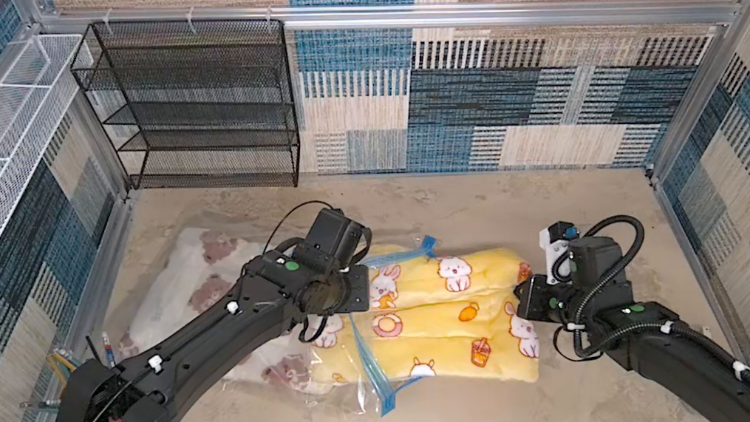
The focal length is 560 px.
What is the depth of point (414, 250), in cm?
95.2
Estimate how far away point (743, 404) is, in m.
0.491
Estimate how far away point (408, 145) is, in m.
1.207
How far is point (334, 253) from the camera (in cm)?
67.7
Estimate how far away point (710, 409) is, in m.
0.532
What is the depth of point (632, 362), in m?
0.630
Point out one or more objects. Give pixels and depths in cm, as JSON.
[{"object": "black wire shelf rack", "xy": [192, 105], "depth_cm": 113.2}]
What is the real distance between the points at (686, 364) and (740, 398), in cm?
6.6
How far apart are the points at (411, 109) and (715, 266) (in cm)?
66.4
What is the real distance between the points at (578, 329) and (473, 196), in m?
0.548
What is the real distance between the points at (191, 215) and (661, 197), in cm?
102.2
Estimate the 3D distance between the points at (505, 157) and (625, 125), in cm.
25.3
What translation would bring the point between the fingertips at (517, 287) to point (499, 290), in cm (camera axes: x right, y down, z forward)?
-3.0, 0.3, -0.5
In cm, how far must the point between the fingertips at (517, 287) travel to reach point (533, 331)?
7.4
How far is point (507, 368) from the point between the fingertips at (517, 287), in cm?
13.0
